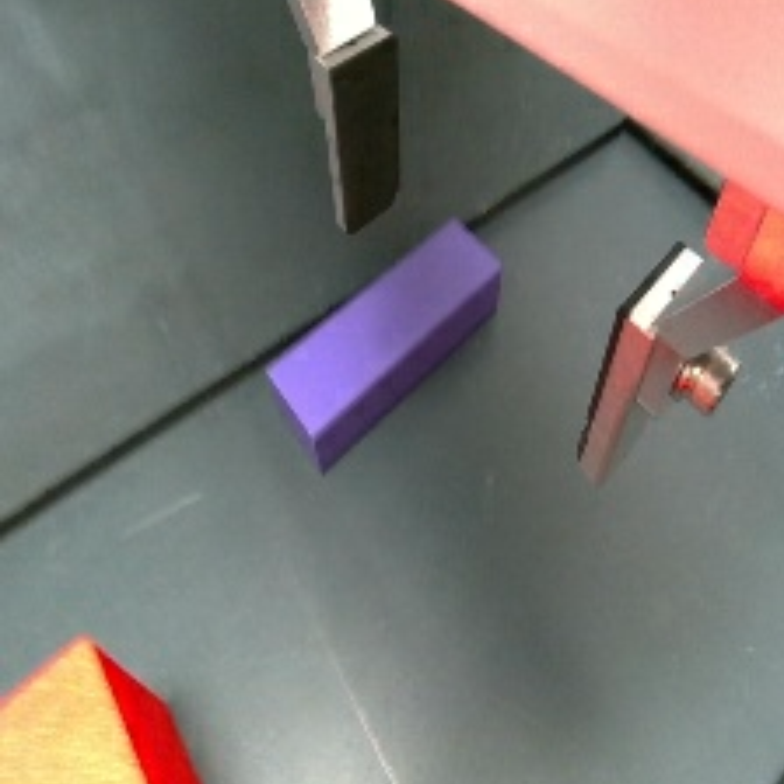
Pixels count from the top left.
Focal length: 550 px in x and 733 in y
In this picture, how far from the camera is the block near [348, 376]? -> The camera is 0.210m from the block near [348, 376].
Looking at this picture, how long is the block near [348, 376]? -> Estimated 0.100m.
